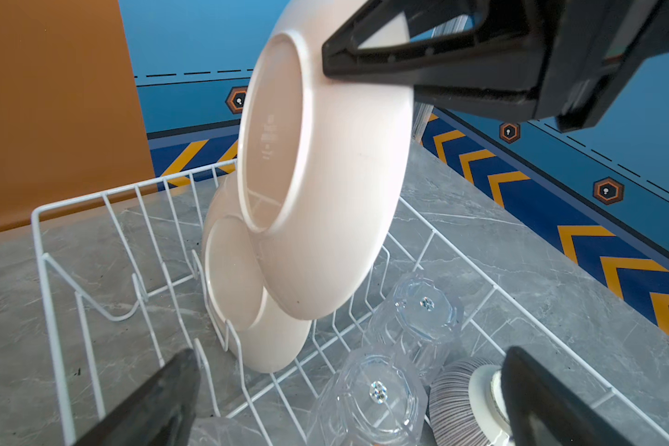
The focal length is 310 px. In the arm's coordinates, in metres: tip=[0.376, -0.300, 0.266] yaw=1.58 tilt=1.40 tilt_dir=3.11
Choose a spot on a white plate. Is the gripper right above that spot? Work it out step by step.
White plate: at (325, 132)
Spot straight below the gripper: below the picture
Error right in the picture: about -0.017 m
Error up in the picture: about 0.079 m
Picture right, in the arm's axes = (cos(yaw), sin(yaw)) = (cos(1.58), sin(1.58)) = (-0.009, 1.000)
Picture up, in the arm's axes = (-sin(yaw), cos(yaw)) = (-1.000, -0.009)
Move = error right * picture right + error up * picture up = -0.017 * (-0.009, 1.000) + 0.079 * (-1.000, -0.009) = (-0.079, -0.018) m
Goal = tip + move = (0.376, -0.300) + (-0.079, -0.018) = (0.297, -0.318) m
Length of the move = sqrt((-0.079)^2 + (-0.018)^2) = 0.081 m
Lined up (within 0.02 m)? 0.081 >= 0.02, so no
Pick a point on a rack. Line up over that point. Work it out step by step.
Rack: at (312, 361)
Spot straight below the gripper: below the picture
Error right in the picture: about 0.015 m
Error up in the picture: about 0.121 m
Picture right, in the arm's axes = (cos(yaw), sin(yaw)) = (cos(1.58), sin(1.58)) = (-0.009, 1.000)
Picture up, in the arm's axes = (-sin(yaw), cos(yaw)) = (-1.000, -0.009)
Move = error right * picture right + error up * picture up = 0.015 * (-0.009, 1.000) + 0.121 * (-1.000, -0.009) = (-0.121, 0.014) m
Goal = tip + move = (0.376, -0.300) + (-0.121, 0.014) = (0.255, -0.286) m
Length of the move = sqrt((-0.121)^2 + 0.014^2) = 0.122 m
Lined up before moving (within 0.02 m)? 0.122 >= 0.02, so no
